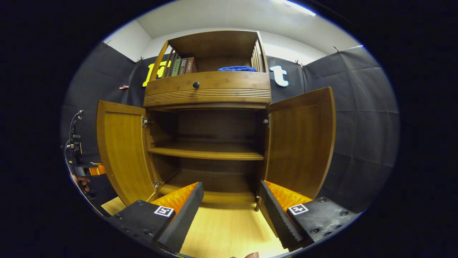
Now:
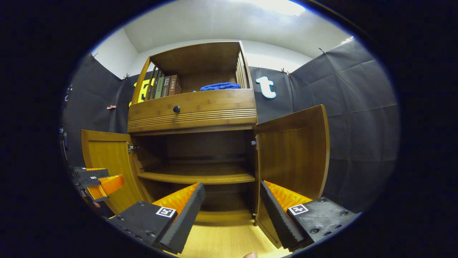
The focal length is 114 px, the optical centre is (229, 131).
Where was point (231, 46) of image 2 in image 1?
[249, 34]
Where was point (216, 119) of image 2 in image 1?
[233, 96]
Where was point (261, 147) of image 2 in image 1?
[273, 125]
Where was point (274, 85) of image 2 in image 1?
[287, 74]
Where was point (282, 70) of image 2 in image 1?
[296, 62]
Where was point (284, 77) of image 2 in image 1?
[297, 68]
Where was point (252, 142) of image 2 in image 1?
[265, 121]
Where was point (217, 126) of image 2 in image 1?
[233, 103]
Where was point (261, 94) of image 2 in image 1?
[274, 81]
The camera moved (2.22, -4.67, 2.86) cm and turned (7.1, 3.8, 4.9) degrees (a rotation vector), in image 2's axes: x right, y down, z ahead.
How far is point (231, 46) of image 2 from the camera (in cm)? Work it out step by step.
In image 1: (249, 34)
Lens distortion: too large to triangulate
Depth by eye ≈ 49.5 cm
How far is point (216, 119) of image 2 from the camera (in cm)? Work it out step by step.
In image 1: (233, 96)
Lens distortion: too large to triangulate
Depth by eye ≈ 38.8 cm
